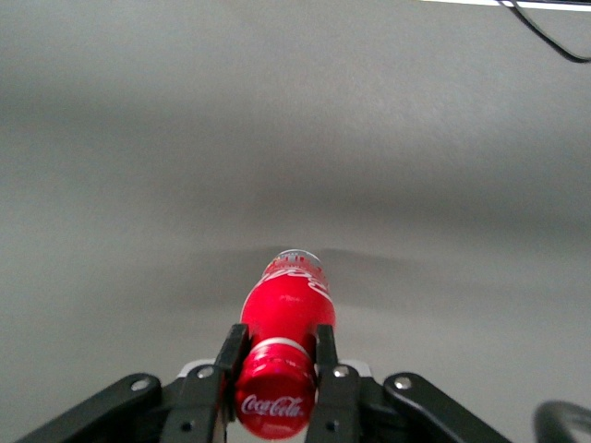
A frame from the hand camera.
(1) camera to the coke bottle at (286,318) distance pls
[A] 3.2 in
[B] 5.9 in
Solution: [B]
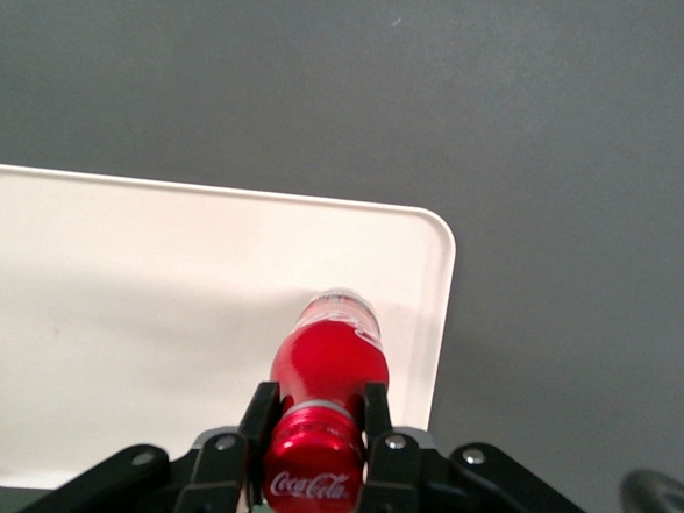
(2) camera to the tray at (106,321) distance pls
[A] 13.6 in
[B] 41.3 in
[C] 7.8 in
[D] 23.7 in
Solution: [A]
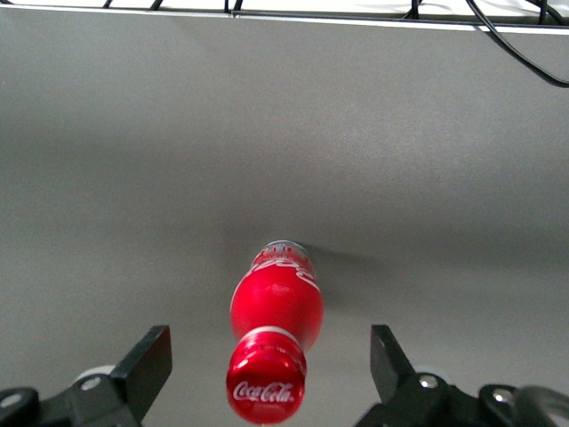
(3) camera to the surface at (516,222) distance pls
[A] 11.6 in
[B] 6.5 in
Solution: [A]
